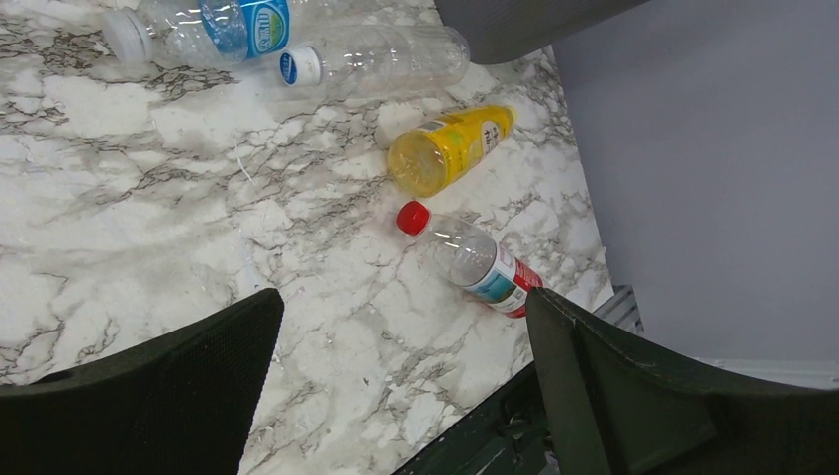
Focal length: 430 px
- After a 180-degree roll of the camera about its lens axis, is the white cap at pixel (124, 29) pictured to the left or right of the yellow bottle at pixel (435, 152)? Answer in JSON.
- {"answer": "right"}
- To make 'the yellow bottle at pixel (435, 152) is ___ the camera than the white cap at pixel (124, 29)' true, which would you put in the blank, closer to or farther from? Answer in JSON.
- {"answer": "farther from"}
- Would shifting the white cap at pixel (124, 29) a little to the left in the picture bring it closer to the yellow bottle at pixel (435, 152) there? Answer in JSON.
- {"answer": "no"}
